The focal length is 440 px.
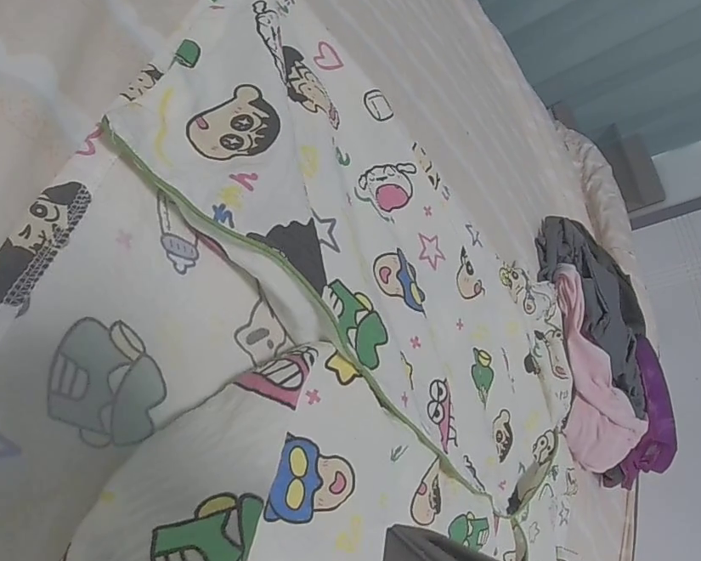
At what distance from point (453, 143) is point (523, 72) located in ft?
4.25

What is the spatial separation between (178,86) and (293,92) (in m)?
0.09

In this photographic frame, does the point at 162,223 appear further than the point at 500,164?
No

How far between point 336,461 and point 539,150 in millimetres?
876

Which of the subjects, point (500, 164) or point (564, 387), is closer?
point (564, 387)

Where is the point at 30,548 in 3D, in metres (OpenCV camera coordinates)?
(-0.089, 0.082, 0.092)

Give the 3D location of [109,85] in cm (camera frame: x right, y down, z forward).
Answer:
(-9.9, -8.9, 16.6)

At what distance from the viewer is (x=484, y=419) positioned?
1.124ft

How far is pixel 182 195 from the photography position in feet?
0.57

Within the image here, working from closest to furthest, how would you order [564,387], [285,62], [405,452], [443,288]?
[405,452]
[285,62]
[443,288]
[564,387]

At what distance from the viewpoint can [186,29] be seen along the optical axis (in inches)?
8.49

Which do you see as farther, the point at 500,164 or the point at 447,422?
the point at 500,164

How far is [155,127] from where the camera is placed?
7.05 inches

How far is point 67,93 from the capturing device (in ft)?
0.48

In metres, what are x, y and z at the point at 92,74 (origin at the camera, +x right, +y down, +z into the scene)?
(-0.104, -0.094, 0.160)

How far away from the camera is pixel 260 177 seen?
20.3 centimetres

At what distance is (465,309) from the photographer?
355 mm

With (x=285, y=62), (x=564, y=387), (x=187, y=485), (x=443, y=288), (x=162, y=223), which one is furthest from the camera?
(x=564, y=387)

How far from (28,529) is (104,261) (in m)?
0.10

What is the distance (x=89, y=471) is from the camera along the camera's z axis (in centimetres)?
11.5

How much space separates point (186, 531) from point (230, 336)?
0.08 meters

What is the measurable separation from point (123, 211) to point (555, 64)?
1719 mm

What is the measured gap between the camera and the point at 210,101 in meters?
0.21
